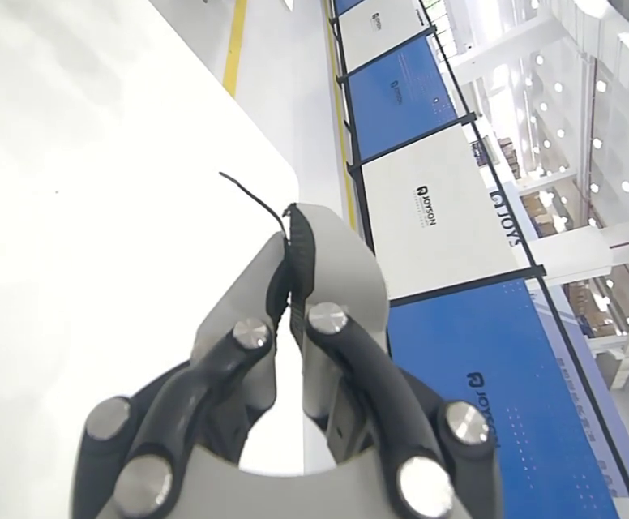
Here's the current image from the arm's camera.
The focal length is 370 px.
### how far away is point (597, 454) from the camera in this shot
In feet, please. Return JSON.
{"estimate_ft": 5}

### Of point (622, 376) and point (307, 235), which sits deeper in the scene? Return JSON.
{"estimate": "point (622, 376)"}

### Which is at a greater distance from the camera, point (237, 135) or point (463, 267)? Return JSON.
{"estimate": "point (463, 267)"}

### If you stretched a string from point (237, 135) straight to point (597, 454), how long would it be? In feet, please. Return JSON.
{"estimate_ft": 6}

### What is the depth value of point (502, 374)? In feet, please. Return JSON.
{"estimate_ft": 5}

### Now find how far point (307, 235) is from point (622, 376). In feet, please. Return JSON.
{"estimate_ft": 22}

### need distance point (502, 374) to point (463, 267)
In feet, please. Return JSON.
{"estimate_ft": 2}

